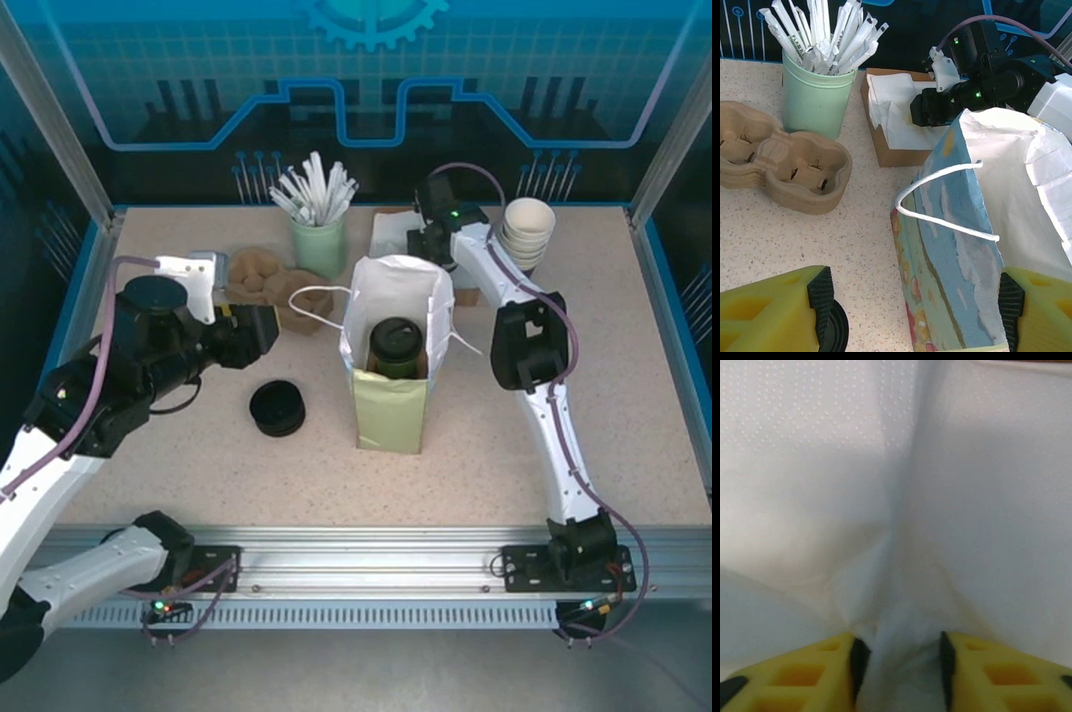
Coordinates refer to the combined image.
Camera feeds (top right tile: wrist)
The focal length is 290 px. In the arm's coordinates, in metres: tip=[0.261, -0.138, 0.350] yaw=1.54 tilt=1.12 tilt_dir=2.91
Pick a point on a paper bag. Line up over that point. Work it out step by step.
Paper bag: pixel (954, 243)
Going straight down, the gripper lands at: (813, 347)
Error right in the image: about 0.097 m
Error up in the image: about 0.079 m
Image right, in the arm's axes = (cos(yaw), sin(yaw)) = (cos(1.54), sin(1.54)) = (0.031, 1.000)
Image up, in the arm's axes = (-sin(yaw), cos(yaw)) = (-1.000, 0.031)
Move = error right * image right + error up * image up = 0.097 * (0.031, 1.000) + 0.079 * (-1.000, 0.031) = (-0.076, 0.099) m
Goal = tip + move = (0.261, -0.138) + (-0.076, 0.099) = (0.185, -0.039) m
Length of the move = sqrt((-0.076)^2 + 0.099^2) = 0.125 m
Lined up before the move (within 0.02 m)? 0.125 >= 0.02, so no
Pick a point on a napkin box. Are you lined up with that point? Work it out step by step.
Napkin box: pixel (896, 153)
Going straight down, the gripper lands at: (813, 347)
Error right in the image: about 0.080 m
Error up in the image: about 0.299 m
Image right, in the arm's axes = (cos(yaw), sin(yaw)) = (cos(1.54), sin(1.54)) = (0.031, 1.000)
Image up, in the arm's axes = (-sin(yaw), cos(yaw)) = (-1.000, 0.031)
Move = error right * image right + error up * image up = 0.080 * (0.031, 1.000) + 0.299 * (-1.000, 0.031) = (-0.297, 0.089) m
Goal = tip + move = (0.261, -0.138) + (-0.297, 0.089) = (-0.036, -0.049) m
Length of the move = sqrt((-0.297)^2 + 0.089^2) = 0.310 m
Lined up (within 0.02 m)? 0.310 >= 0.02, so no
